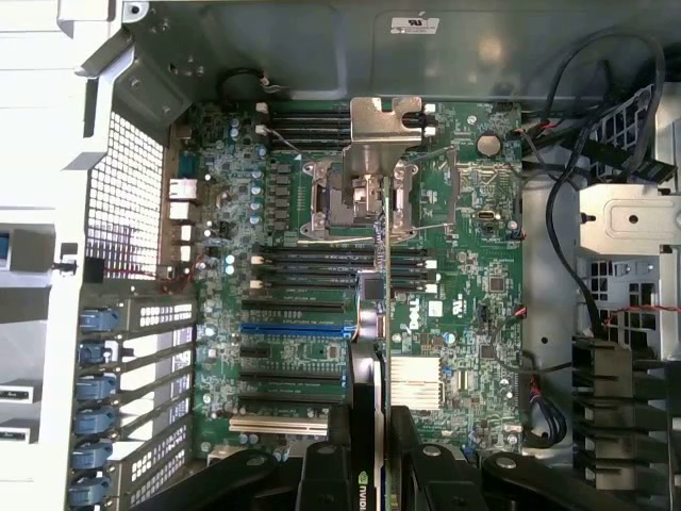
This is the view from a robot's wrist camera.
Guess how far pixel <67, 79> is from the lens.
426 mm.
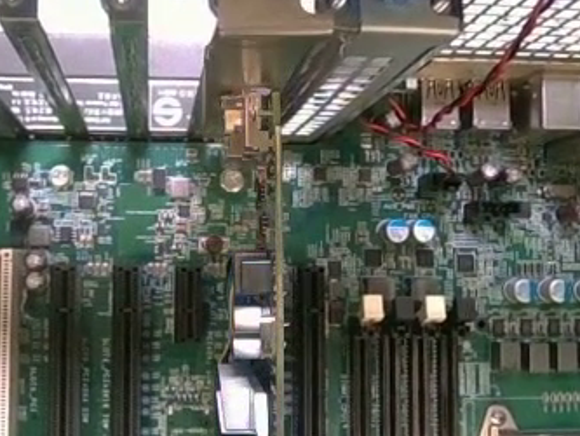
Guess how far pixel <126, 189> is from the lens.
231 mm.
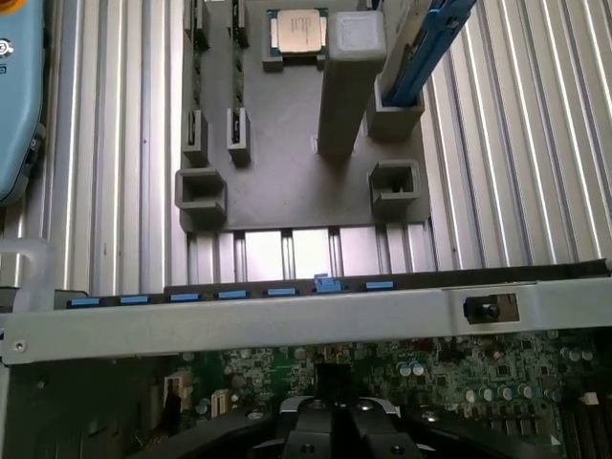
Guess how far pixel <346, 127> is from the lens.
274 mm.
